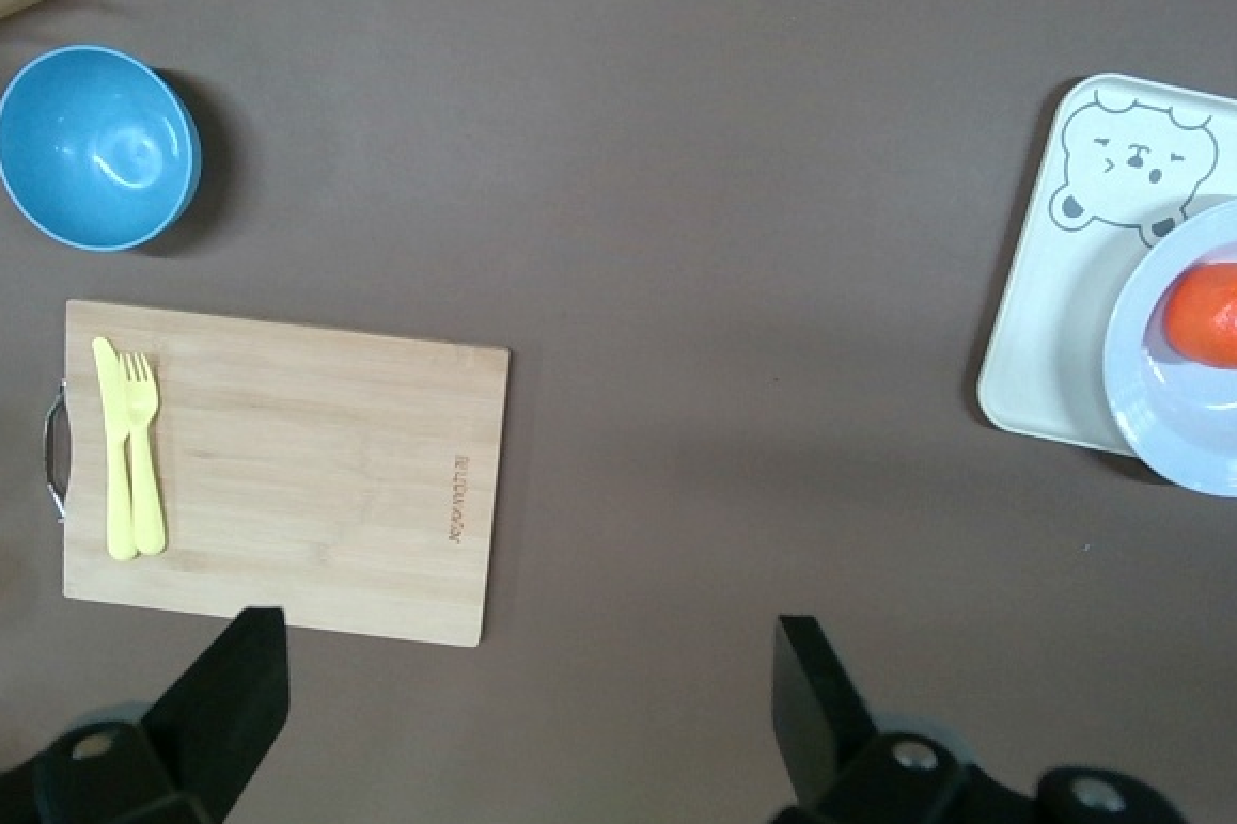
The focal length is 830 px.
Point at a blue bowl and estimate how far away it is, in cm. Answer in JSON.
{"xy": [95, 137], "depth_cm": 58.3}
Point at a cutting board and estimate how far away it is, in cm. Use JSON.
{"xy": [327, 457], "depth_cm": 62.6}
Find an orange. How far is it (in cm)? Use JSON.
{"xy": [1210, 319], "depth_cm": 56.9}
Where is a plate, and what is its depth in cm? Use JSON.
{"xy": [1186, 415], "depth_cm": 62.7}
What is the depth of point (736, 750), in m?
0.677
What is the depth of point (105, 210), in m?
0.587
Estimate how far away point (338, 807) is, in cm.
68.6
